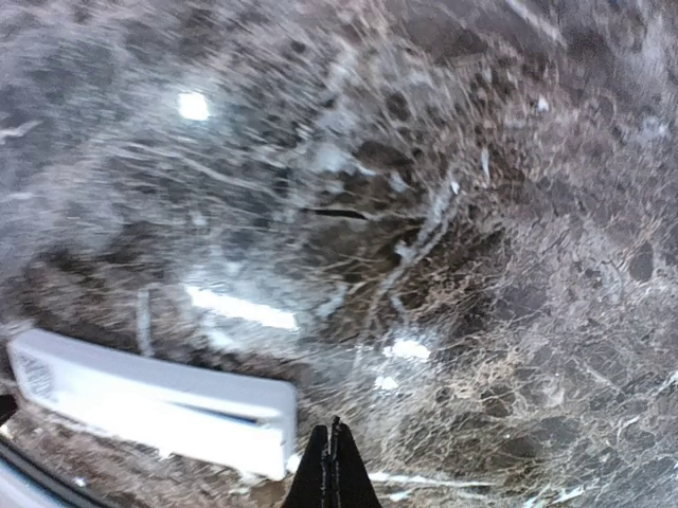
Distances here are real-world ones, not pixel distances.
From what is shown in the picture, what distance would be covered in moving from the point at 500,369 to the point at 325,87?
12.3 cm

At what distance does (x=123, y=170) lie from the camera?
12.4 centimetres

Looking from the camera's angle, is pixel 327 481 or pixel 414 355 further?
pixel 414 355

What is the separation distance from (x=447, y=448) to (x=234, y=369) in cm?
9.8

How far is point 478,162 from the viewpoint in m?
0.11

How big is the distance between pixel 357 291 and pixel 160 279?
7.7cm

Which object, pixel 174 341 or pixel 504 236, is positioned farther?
pixel 174 341

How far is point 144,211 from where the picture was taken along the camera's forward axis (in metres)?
0.13

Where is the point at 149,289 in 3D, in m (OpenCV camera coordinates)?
(-0.073, 0.014, 0.134)

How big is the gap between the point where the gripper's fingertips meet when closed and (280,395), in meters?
0.04

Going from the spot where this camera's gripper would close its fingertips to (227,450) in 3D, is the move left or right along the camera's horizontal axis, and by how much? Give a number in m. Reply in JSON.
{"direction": "left", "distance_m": 0.039}

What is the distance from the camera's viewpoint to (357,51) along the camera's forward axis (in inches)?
4.18

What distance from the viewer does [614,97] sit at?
0.322 feet

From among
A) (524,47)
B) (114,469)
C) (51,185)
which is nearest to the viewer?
(524,47)

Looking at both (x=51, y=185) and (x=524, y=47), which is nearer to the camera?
(x=524, y=47)

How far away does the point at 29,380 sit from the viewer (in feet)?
0.43

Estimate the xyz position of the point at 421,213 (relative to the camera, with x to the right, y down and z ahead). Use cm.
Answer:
(3.0, -1.4, 11.7)

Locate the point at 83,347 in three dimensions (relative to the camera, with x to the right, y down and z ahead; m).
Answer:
(-0.110, 0.041, 0.133)

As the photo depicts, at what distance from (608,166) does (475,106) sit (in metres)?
0.06

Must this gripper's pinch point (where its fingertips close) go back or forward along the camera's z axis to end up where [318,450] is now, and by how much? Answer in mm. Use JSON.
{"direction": "back", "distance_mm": 17}

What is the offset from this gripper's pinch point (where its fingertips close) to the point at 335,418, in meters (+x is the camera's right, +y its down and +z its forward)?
(0.002, 0.016, 0.046)

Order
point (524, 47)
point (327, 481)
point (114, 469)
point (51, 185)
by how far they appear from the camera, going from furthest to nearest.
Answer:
point (114, 469) > point (51, 185) > point (524, 47) > point (327, 481)

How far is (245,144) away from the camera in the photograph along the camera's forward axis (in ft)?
0.38

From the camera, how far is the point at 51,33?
0.365 feet

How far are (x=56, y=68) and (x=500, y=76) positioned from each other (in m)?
0.18

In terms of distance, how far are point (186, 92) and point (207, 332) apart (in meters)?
0.09

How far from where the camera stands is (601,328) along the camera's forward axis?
0.391ft
